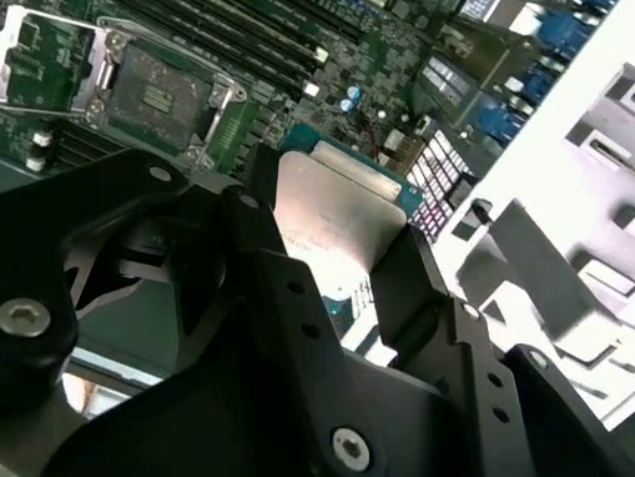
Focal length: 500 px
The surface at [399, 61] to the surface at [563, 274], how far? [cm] 17
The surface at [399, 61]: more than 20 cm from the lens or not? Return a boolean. true
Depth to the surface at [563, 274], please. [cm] 30
